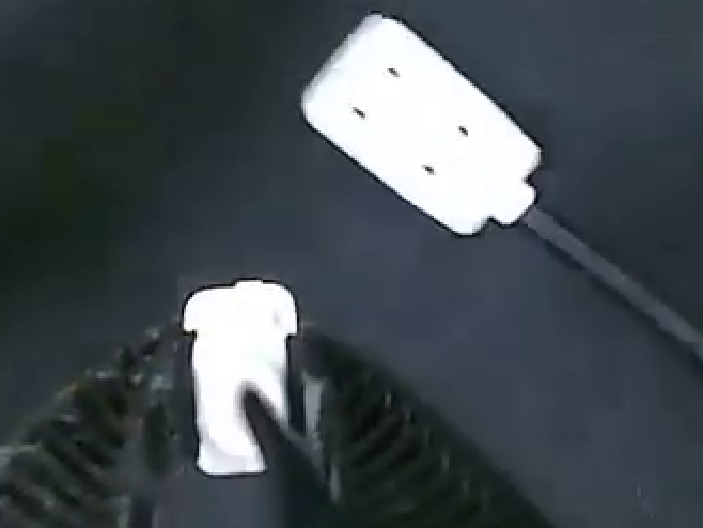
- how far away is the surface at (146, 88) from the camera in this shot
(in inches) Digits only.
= 9
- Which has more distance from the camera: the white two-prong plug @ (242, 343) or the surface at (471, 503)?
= white two-prong plug @ (242, 343)
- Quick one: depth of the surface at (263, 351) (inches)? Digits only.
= 5
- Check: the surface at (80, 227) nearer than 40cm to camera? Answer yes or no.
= yes
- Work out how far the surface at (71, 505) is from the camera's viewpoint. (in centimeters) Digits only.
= 10
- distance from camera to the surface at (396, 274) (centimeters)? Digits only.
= 25
